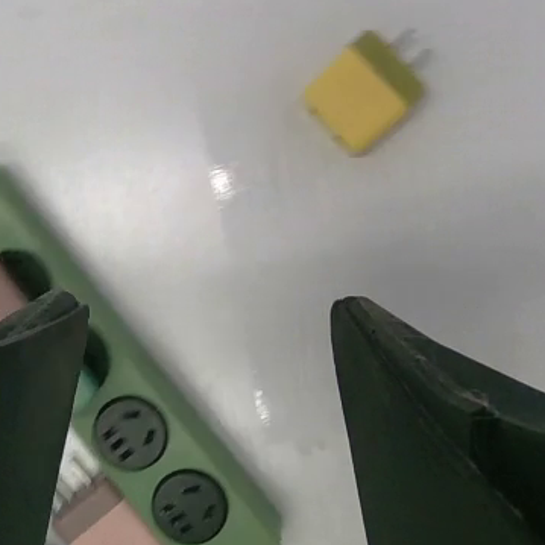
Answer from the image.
The z-distance from the camera to the green power strip is 28.0 cm.
To grasp the green power strip, the jaws have to slide left.
